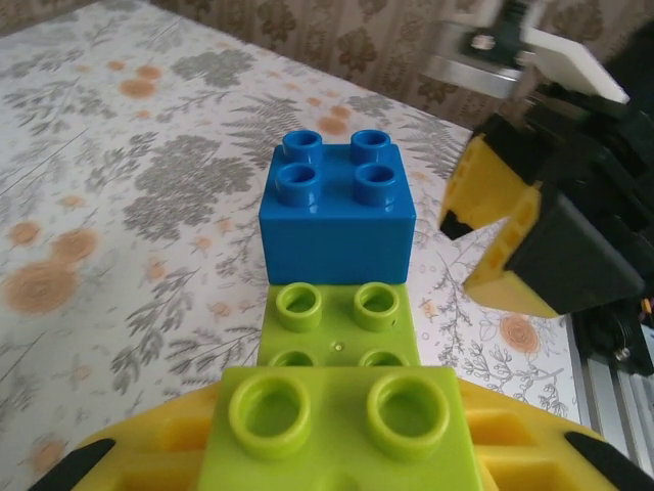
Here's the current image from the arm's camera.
Between the blue four-stud brick at (337, 214) and the square lime-green brick at (296, 429), which is further from where the shot was taken? -> The blue four-stud brick, it's more distant.
More than 1.5 cm wide: is that true of the blue four-stud brick at (337, 214)? -> Yes
